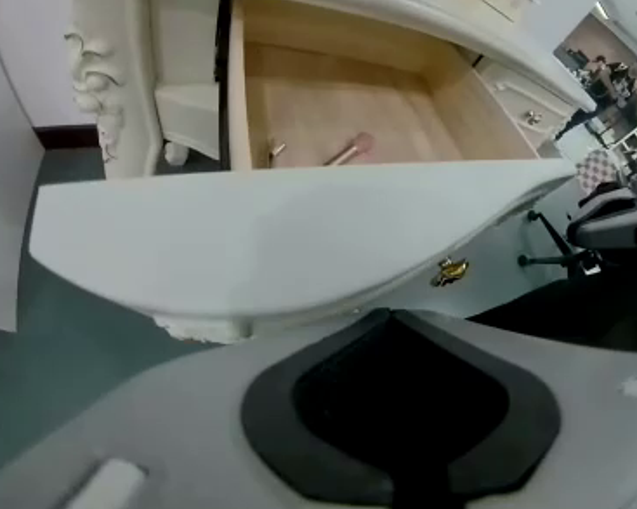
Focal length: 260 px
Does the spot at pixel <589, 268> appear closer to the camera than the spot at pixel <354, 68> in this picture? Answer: no
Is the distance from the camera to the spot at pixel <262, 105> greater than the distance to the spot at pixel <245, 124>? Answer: yes
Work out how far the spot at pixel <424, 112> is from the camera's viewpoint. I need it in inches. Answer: 12.2
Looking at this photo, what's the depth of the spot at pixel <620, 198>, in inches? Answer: 6.4
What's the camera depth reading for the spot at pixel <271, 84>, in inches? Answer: 9.8
